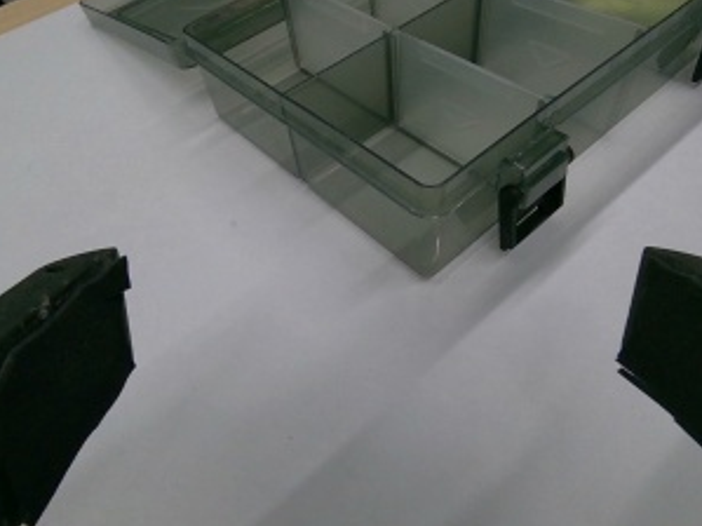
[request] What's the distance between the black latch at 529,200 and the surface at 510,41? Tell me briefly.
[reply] About 8.7 centimeters.
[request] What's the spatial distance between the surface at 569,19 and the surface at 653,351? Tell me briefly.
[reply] Around 14.3 centimeters.
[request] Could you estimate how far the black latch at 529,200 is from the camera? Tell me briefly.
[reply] 14.7 centimeters or so.
